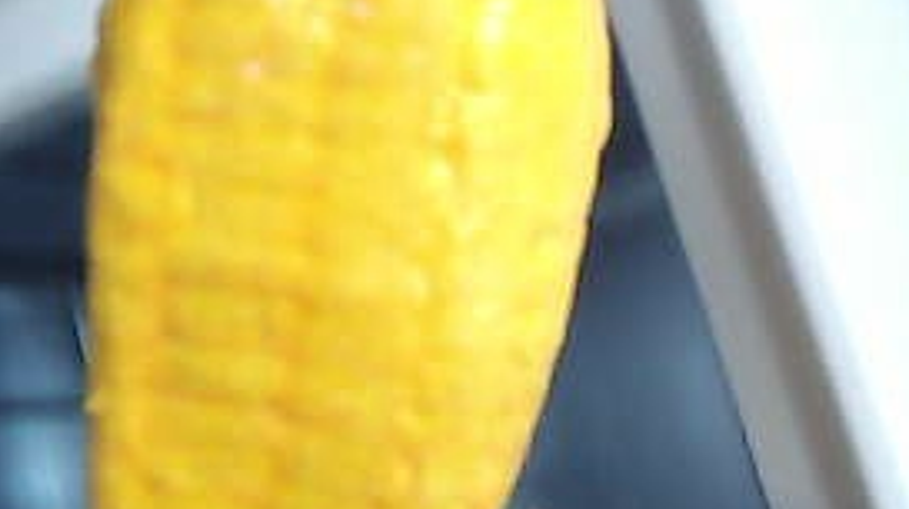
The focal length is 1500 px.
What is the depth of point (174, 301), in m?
0.11
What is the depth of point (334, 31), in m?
0.10
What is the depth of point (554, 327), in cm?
11.4
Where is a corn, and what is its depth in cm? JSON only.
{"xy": [351, 34], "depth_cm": 10.1}
